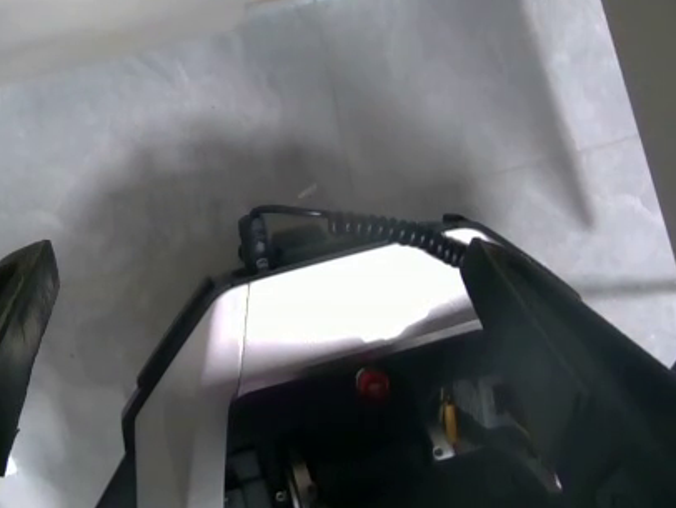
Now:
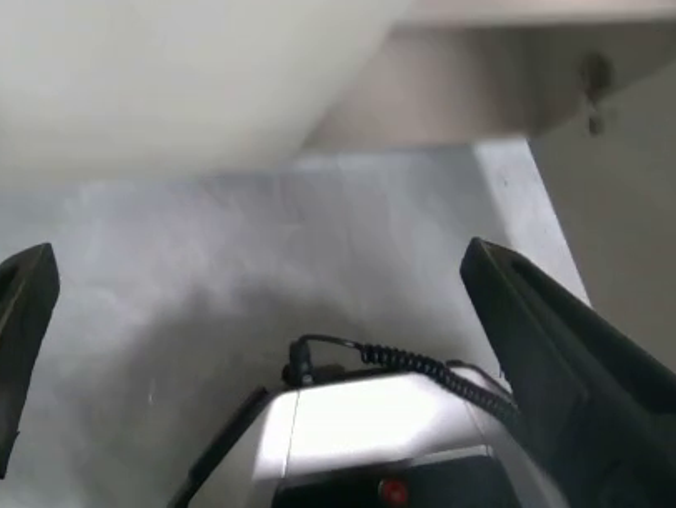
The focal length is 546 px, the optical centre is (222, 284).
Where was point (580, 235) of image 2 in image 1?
[650, 72]
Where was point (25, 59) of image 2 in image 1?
out of view
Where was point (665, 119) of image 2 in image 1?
out of view
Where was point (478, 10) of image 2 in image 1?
out of view
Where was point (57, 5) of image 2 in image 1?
out of view
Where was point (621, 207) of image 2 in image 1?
out of view
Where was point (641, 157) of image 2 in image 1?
out of view
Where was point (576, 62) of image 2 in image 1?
out of view
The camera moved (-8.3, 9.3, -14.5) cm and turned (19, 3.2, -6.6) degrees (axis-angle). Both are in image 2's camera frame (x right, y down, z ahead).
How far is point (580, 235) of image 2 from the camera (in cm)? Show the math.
Match in image 1: (650, 72)
Lens distortion: too large to triangulate
Depth ≈ 74.4 cm
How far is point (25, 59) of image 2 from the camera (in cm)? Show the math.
Match in image 1: out of view, so can't triangulate
Depth ≈ 36.8 cm
